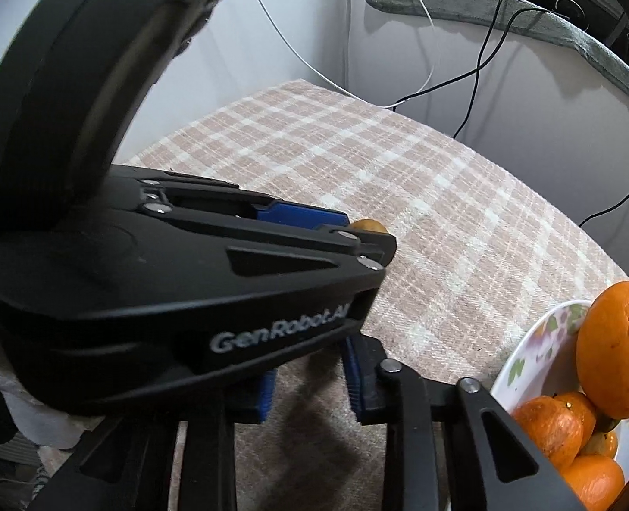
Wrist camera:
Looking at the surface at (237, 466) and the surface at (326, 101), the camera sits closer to the surface at (237, 466).
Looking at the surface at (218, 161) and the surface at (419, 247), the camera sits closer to the surface at (419, 247).
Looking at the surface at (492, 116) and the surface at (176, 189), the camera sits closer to the surface at (176, 189).
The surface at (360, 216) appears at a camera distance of 16.9 centimeters.
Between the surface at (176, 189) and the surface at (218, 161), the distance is 14.7 centimeters.
